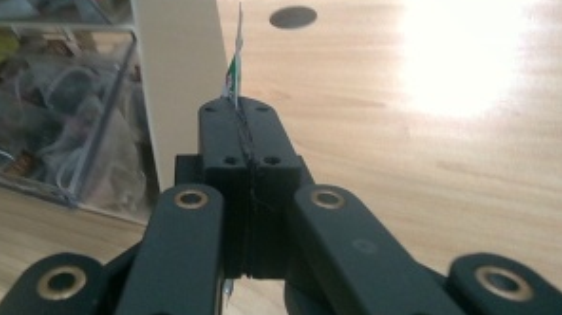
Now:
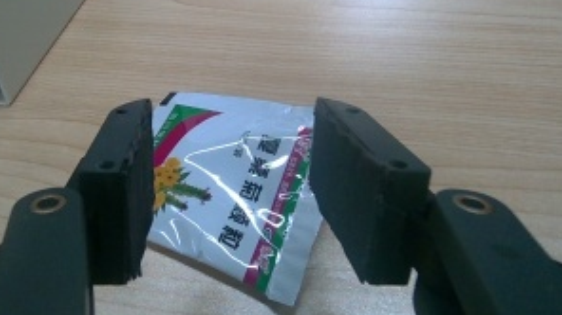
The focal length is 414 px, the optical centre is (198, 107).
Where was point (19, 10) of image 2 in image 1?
[183, 153]
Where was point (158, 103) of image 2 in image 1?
hidden
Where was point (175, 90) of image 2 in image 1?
hidden
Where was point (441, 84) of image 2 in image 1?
[543, 264]
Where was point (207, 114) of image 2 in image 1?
hidden
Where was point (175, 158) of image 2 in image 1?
hidden
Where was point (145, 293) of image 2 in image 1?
out of view
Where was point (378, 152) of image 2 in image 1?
on the gripper
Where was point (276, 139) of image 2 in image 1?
hidden
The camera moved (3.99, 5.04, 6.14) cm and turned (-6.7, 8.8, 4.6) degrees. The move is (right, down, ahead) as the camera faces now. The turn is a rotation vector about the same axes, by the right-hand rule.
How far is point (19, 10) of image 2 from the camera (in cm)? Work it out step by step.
Same point in image 1: (183, 153)
Lens distortion: small
With the camera's turn undone = (183, 153) rotated by (6.7, -8.8, -4.6) degrees = (121, 108)
Disparity in x = 121 - 19 = 102 px
Pixels from centre = 121 - 198 = -77 px
Depth = (focal length * move right - pixels from centre * move ahead) / disparity = (414 * 3.99 - (-77) * 6.14) / 102 = (1651.86 - (-472.78)) / 102 = 2124.64 / 102 = 20.8 cm
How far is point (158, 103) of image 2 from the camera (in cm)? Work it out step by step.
Same point in image 1: hidden, so can't triangulate
Estimated depth ≈ 19.3 cm
